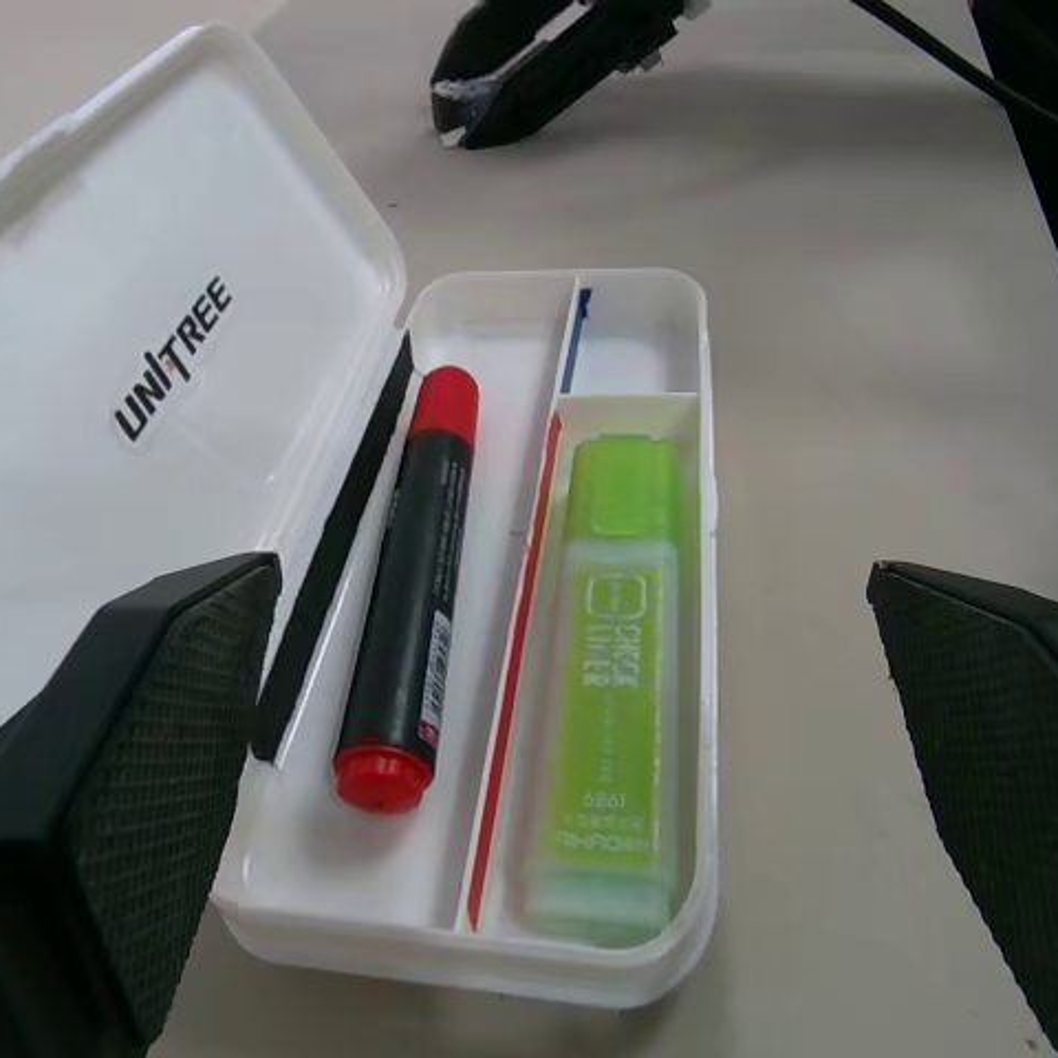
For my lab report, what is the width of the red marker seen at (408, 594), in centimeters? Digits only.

1.7

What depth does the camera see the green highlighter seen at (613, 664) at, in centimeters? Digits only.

17.5

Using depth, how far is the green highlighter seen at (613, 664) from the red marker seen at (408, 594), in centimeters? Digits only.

4.5

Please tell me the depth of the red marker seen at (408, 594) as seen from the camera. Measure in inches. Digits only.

7.3

